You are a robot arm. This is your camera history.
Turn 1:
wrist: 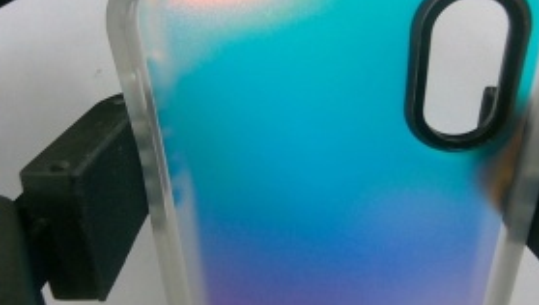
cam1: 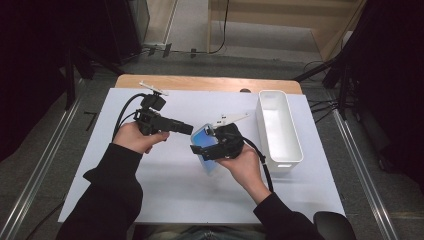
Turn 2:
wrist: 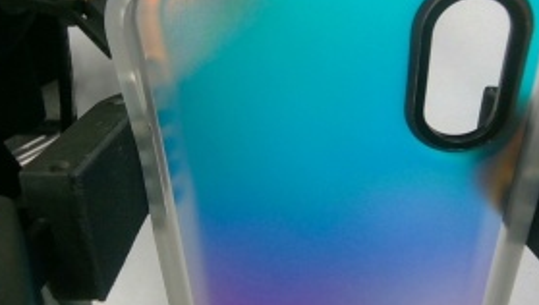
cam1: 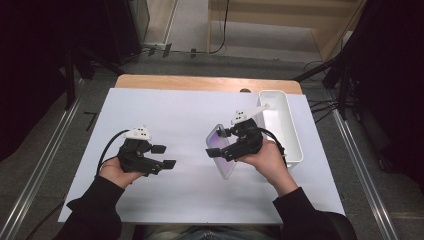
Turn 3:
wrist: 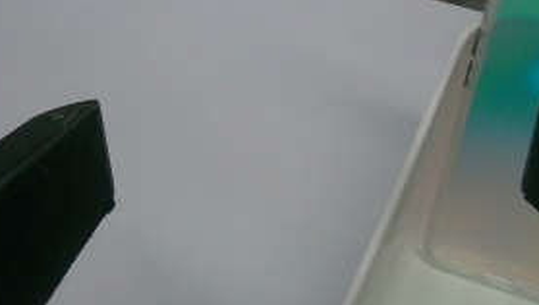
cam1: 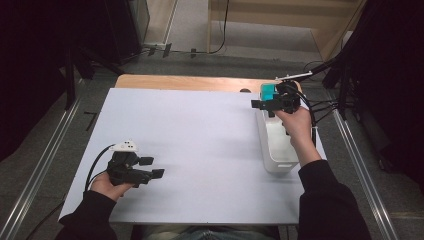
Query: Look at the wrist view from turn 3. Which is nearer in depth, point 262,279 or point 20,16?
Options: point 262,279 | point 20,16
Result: point 262,279
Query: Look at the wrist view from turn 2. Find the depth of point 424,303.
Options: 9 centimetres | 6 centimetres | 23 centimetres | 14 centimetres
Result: 9 centimetres
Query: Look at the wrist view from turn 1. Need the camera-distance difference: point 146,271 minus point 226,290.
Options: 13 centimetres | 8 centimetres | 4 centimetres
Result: 13 centimetres
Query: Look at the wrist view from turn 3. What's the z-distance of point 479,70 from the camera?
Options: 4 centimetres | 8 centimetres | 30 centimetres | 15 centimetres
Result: 15 centimetres
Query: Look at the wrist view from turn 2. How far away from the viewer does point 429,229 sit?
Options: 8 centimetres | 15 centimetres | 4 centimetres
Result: 8 centimetres
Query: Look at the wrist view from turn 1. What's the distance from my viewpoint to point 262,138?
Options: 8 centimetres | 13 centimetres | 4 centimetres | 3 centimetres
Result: 8 centimetres
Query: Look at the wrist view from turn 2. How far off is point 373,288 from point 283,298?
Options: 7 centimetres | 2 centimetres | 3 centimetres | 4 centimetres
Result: 2 centimetres
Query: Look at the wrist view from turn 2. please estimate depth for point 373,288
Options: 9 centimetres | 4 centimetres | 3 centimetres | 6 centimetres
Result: 9 centimetres
